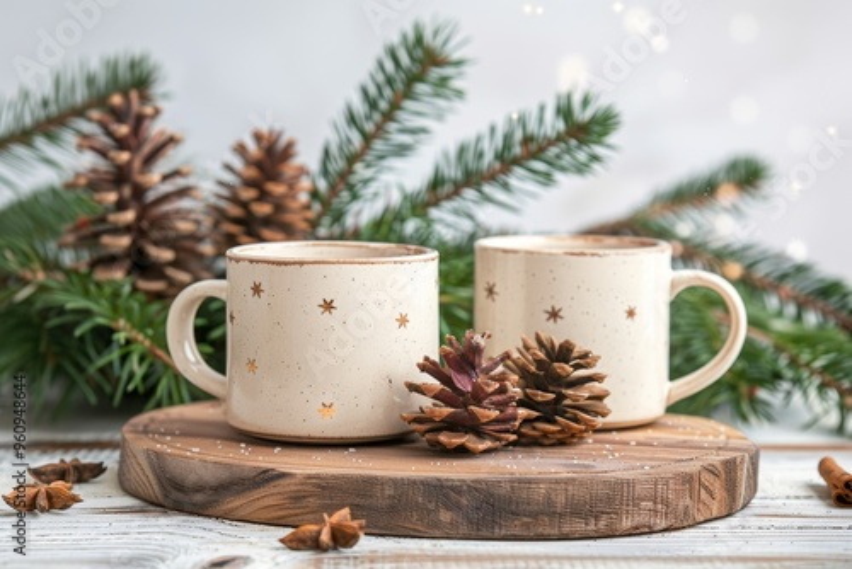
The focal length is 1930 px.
Prompt: Which is nearer to the camera, would you say: the second cream mug located at (317, 338) or the evergreen sprig located at (387, 116)?
Response: the second cream mug

Prompt: I'd like the distance from the camera to the pine cone in background located at (138, 203).
Response: 98.5 cm

Prompt: How far from the camera would you say the cream ceramic mug located at (600, 310) is?
Response: 86.7 cm

Prompt: Can you measure the pine cone in background located at (138, 203) to the second cream mug located at (317, 338)?
Response: 20.4 cm

